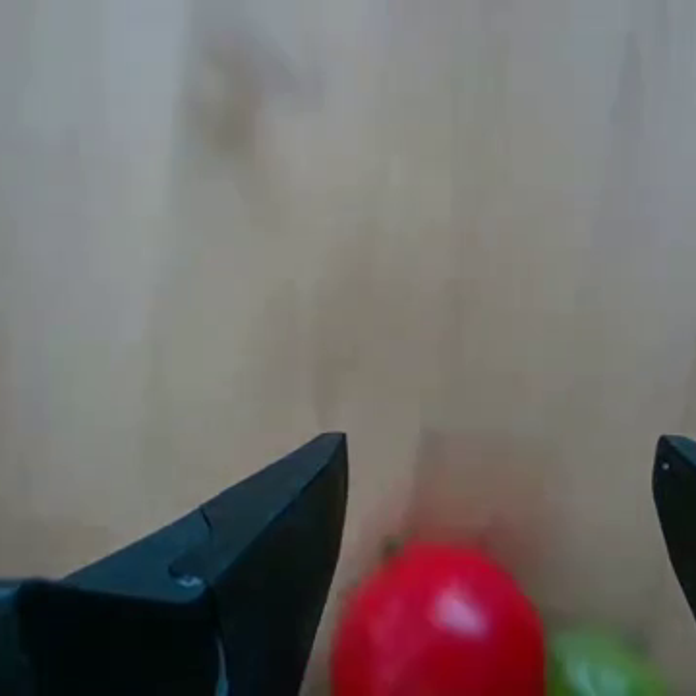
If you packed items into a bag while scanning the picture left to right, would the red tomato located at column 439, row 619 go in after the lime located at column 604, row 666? No
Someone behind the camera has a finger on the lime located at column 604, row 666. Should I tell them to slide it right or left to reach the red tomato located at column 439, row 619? Left
